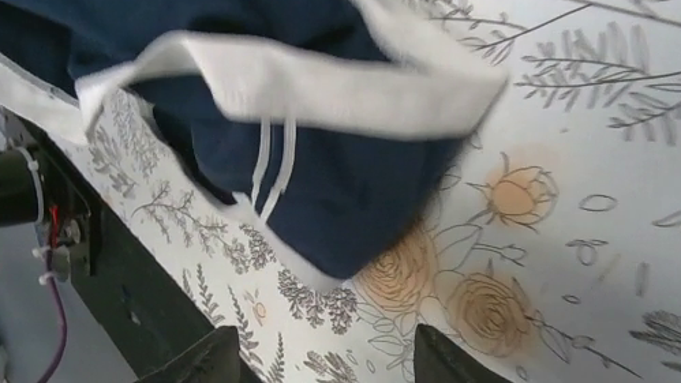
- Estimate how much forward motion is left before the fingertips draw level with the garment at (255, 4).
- 3 inches
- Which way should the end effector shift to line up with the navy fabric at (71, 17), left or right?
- left
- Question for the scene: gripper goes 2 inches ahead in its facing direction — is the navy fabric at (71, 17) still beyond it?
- yes
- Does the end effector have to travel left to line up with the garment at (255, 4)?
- yes
